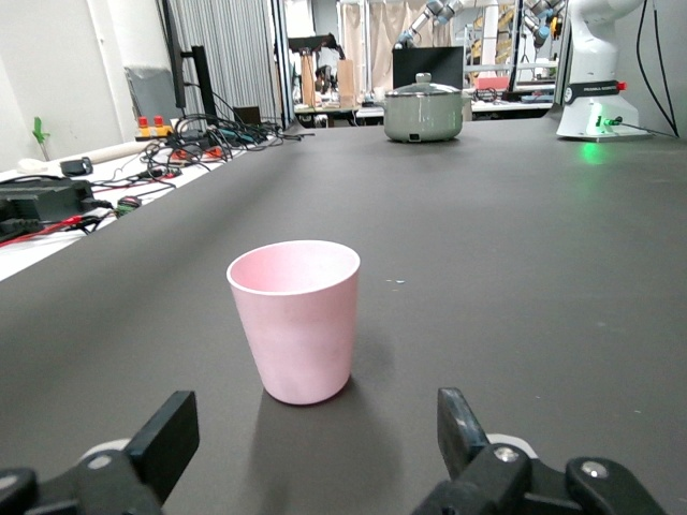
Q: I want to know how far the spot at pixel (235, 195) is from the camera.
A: 0.771 metres
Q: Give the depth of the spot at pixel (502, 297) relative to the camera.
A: 0.360 metres
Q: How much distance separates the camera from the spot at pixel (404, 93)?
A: 1.223 metres
